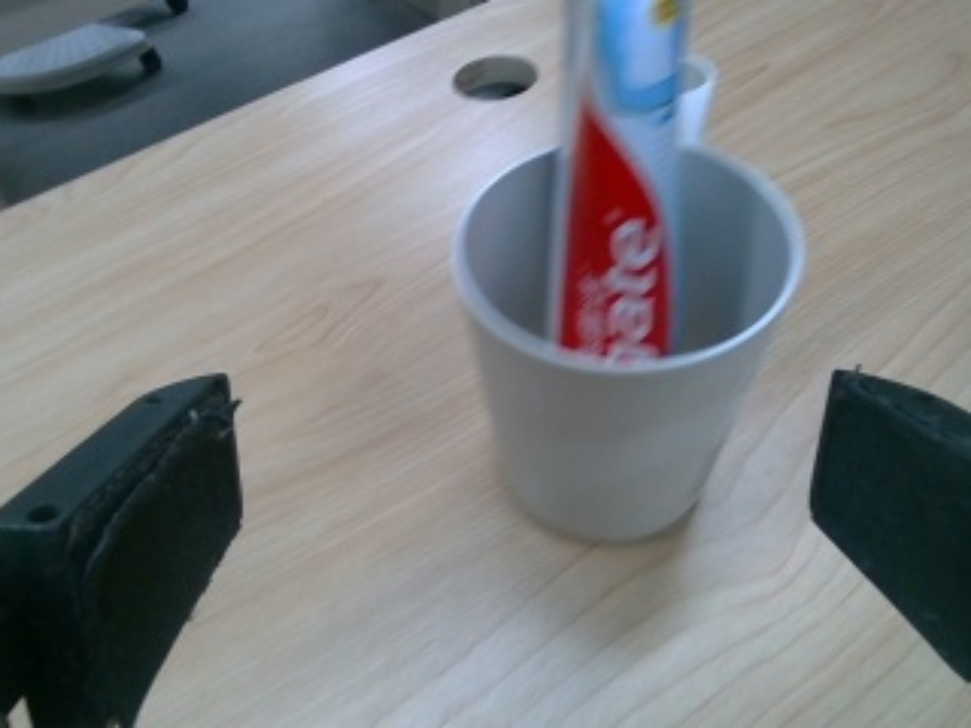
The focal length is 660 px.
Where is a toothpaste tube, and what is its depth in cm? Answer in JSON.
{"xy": [626, 34], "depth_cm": 11.8}
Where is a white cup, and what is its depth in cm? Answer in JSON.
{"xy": [608, 432], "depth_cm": 15.4}
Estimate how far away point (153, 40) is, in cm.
183.1
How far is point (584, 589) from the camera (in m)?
0.20
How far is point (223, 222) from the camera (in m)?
0.33
